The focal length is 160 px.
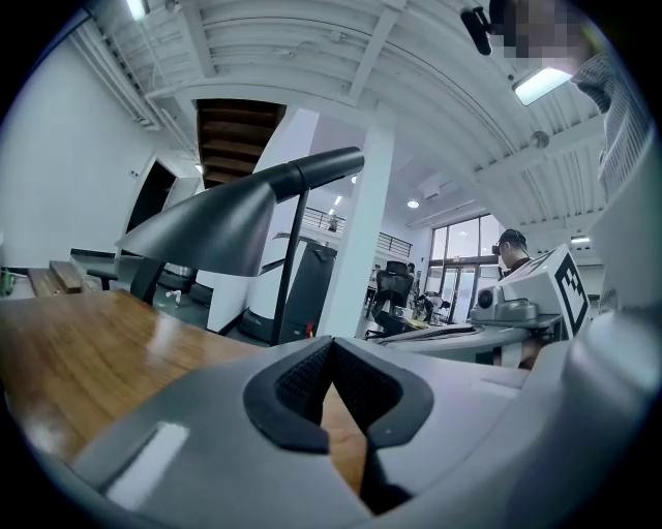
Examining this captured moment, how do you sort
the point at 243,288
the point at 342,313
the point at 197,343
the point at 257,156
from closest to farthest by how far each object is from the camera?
1. the point at 197,343
2. the point at 342,313
3. the point at 243,288
4. the point at 257,156

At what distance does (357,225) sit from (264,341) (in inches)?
53.61

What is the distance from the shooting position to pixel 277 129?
1.201 m

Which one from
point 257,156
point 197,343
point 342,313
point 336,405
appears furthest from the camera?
point 257,156

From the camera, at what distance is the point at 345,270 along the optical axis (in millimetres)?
1010

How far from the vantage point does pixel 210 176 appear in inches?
81.57

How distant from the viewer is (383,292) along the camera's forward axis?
2037 mm

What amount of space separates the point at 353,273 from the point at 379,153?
3.380ft

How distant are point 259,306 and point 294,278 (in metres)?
0.438

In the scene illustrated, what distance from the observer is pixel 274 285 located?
54.08 inches

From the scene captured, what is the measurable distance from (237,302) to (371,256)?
1.335 metres

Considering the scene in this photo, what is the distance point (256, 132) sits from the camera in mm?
1614

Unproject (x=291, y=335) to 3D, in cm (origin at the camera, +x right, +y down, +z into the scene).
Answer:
(-36.7, 66.6, 131.7)

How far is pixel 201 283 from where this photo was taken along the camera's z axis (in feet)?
5.260

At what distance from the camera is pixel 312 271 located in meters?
1.415

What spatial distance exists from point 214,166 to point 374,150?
2513mm

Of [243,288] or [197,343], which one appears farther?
[243,288]

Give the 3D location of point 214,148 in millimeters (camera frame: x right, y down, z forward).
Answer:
(-1746, -1708, 1691)

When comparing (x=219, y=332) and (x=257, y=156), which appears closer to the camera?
(x=219, y=332)

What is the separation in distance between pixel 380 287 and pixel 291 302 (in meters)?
1.278

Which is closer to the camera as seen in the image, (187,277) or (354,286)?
(354,286)

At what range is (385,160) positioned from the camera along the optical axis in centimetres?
113.2

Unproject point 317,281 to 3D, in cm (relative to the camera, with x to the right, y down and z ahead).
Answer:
(-13.4, 17.8, 141.9)
